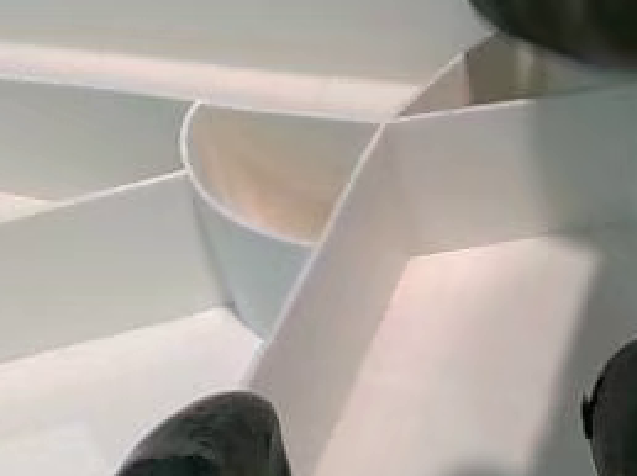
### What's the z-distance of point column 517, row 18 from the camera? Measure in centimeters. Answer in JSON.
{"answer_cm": 16.4}

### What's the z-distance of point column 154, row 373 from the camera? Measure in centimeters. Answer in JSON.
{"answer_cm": 18.4}

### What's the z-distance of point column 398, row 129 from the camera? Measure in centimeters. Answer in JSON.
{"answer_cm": 18.7}

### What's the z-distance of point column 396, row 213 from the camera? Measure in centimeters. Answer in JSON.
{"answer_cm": 19.0}

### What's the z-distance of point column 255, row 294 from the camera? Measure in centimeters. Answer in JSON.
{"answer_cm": 18.8}

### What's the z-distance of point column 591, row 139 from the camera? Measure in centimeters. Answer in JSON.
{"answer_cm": 17.6}

